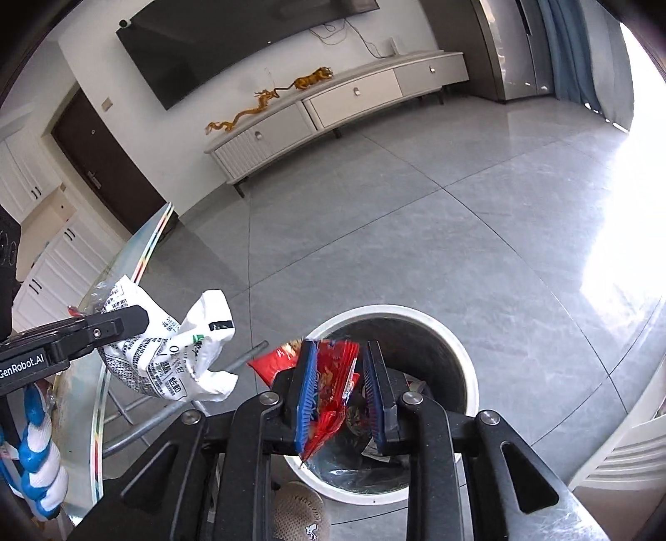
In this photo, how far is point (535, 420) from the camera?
1.091 feet

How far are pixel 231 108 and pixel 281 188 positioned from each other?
72.0 centimetres

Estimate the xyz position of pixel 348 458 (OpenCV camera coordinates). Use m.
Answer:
(0.014, 0.262, 0.322)

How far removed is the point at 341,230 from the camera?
0.888m

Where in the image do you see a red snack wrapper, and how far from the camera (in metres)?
(333, 375), 0.106 metres

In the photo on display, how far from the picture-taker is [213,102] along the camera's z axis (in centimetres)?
120.6

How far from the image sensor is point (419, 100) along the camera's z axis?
58.04 inches

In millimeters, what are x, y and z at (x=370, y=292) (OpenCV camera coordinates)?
(83, 24, 680)

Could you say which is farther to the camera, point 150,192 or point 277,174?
point 150,192

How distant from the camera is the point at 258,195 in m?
1.410

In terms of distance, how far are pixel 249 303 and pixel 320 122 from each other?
113.5cm

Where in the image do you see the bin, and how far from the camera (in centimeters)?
[462, 354], 24.8 centimeters

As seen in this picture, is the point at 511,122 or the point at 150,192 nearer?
the point at 511,122

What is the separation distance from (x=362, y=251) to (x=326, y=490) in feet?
2.188

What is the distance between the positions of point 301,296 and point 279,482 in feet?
1.728

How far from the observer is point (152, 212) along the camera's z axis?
6.980ft

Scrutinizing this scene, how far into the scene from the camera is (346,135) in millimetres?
1481

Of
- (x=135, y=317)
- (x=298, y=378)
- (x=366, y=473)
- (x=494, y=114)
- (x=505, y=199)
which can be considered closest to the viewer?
(x=298, y=378)

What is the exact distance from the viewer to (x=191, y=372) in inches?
5.12

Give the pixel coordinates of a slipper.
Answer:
(300, 516)
